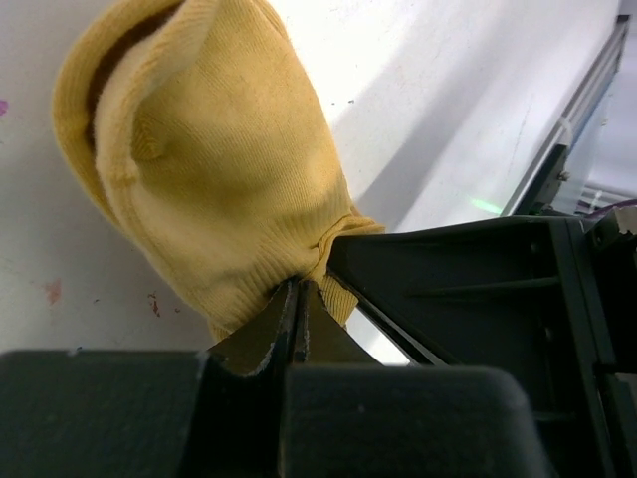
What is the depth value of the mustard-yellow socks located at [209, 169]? About 10.3 centimeters from the camera.
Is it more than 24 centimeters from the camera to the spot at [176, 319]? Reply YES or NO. NO
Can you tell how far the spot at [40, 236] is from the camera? The depth is 8.4 centimeters.
